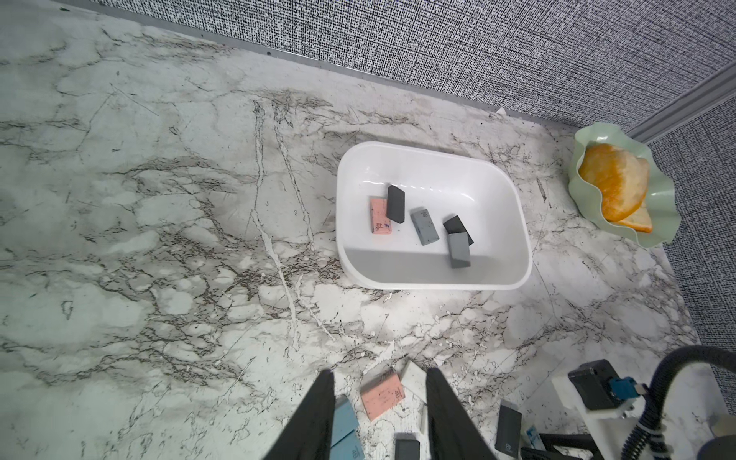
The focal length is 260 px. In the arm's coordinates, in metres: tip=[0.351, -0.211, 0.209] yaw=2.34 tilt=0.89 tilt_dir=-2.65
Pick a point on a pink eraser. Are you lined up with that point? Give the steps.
Pink eraser: at (379, 398)
Spot straight below the gripper: (318, 355)
Offset right in the picture ≈ 0.064 m
Offset up in the picture ≈ -0.039 m
Picture right, in the arm's axes = (cos(yaw), sin(yaw)) = (cos(2.34), sin(2.34)) = (-0.696, 0.718)
Picture up, in the arm's axes = (-sin(yaw), cos(yaw)) = (-0.718, -0.696)
Move = offset right × picture right + offset up × picture up = 0.064 × (-0.696, 0.718) + (-0.039) × (-0.718, -0.696) = (-0.017, 0.073) m
Goal = tip + move = (0.351, -0.211) + (-0.017, 0.073) = (0.334, -0.138) m
Distance to move = √((-0.017)² + 0.073²) = 0.075 m
Lined up (within 0.02 m)? 0.075 ≥ 0.02, so no
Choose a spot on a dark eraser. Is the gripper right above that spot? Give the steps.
Dark eraser: at (395, 211)
Spot straight below the gripper: (318, 355)
Offset right in the picture ≈ 0.085 m
Offset up in the picture ≈ 0.158 m
Picture right, in the arm's axes = (cos(yaw), sin(yaw)) = (cos(2.34), sin(2.34)) = (-0.696, 0.718)
Picture up, in the arm's axes = (-sin(yaw), cos(yaw)) = (-0.718, -0.696)
Move = offset right × picture right + offset up × picture up = 0.085 × (-0.696, 0.718) + 0.158 × (-0.718, -0.696) = (-0.173, -0.049) m
Goal = tip + move = (0.351, -0.211) + (-0.173, -0.049) = (0.178, -0.260) m
Distance to move = √((-0.173)² + (-0.049)²) = 0.180 m
Lined up (within 0.02 m)? 0.180 ≥ 0.02, so no
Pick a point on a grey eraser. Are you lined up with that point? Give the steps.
Grey eraser: at (420, 216)
Spot straight below the gripper: (318, 355)
Offset right in the picture ≈ 0.123 m
Offset up in the picture ≈ 0.158 m
Picture right, in the arm's axes = (cos(yaw), sin(yaw)) = (cos(2.34), sin(2.34)) = (-0.696, 0.718)
Picture up, in the arm's axes = (-sin(yaw), cos(yaw)) = (-0.718, -0.696)
Move = offset right × picture right + offset up × picture up = 0.123 × (-0.696, 0.718) + 0.158 × (-0.718, -0.696) = (-0.199, -0.022) m
Goal = tip + move = (0.351, -0.211) + (-0.199, -0.022) = (0.152, -0.233) m
Distance to move = √((-0.199)² + (-0.022)²) = 0.200 m
Lined up (within 0.02 m)? 0.200 ≥ 0.02, so no
